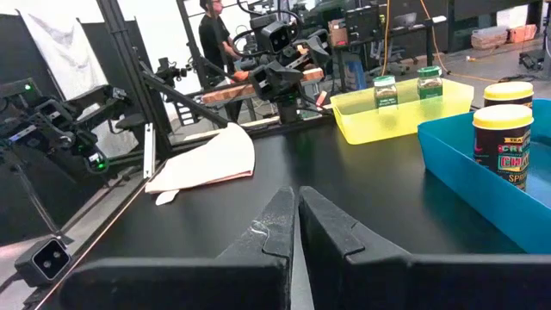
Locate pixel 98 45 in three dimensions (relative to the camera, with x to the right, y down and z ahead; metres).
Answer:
(-1.945, -1.205, 3.081)

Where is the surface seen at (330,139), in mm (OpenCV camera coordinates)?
(125, -32, 636)

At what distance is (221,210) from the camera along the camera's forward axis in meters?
0.460

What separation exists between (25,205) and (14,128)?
2220 millimetres

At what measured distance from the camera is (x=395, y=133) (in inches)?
22.11

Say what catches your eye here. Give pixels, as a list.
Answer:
- person (211, 39)

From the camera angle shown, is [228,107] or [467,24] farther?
[467,24]

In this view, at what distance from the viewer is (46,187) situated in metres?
2.392

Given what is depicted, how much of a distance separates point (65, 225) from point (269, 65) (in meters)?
2.816

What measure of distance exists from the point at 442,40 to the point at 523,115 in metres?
5.163

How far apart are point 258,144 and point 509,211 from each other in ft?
1.760

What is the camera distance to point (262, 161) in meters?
0.609

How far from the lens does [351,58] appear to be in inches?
145.16

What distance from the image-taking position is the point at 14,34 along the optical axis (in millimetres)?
2244

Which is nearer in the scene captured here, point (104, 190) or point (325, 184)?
point (325, 184)

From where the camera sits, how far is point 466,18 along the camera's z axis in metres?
4.303

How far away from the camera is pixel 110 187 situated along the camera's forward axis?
3.027m
